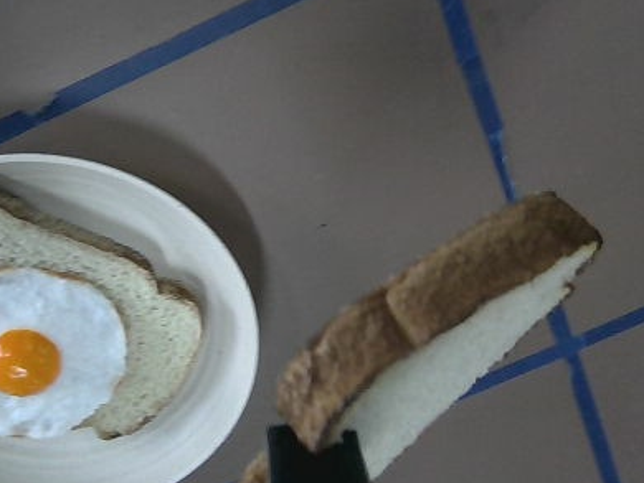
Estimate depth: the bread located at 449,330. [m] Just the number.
0.150
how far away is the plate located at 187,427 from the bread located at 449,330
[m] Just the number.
0.275
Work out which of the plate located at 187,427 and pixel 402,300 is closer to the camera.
pixel 402,300
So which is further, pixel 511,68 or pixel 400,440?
pixel 511,68
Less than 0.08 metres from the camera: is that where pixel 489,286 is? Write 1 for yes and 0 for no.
0
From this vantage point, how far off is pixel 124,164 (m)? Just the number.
0.341
